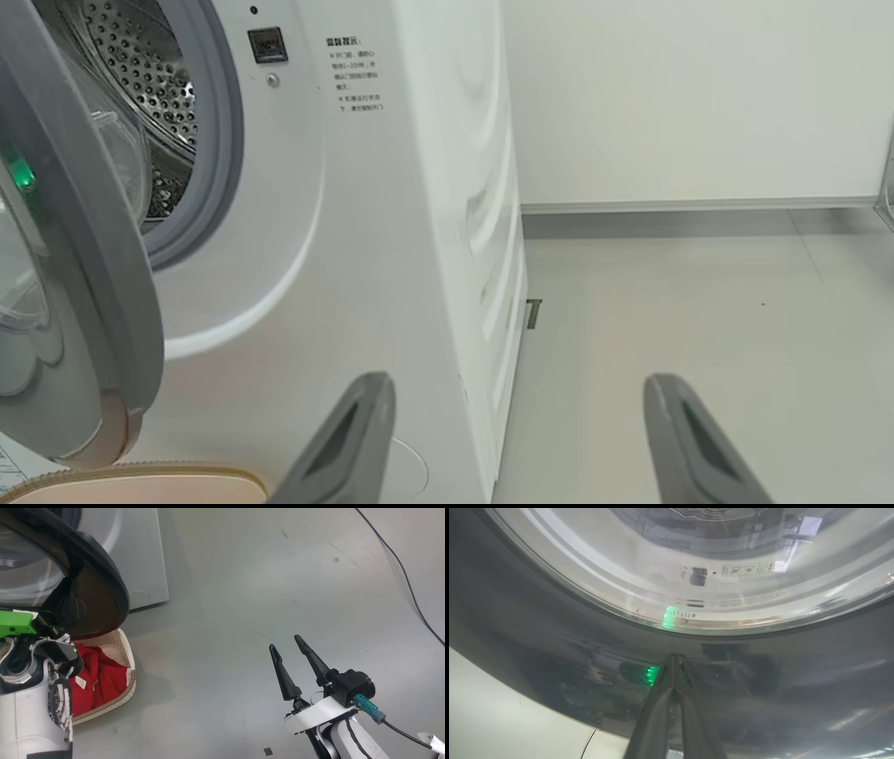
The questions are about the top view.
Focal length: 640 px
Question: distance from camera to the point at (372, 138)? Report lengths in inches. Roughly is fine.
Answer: Roughly 17 in.

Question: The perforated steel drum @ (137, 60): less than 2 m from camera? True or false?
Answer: True.

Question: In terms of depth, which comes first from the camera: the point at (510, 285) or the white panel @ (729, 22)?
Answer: The point at (510, 285).

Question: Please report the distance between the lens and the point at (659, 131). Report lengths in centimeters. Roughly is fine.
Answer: Roughly 103 cm.

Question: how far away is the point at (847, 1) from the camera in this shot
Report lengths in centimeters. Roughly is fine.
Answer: Roughly 88 cm.

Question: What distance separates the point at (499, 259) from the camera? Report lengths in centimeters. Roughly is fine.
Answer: Roughly 71 cm.

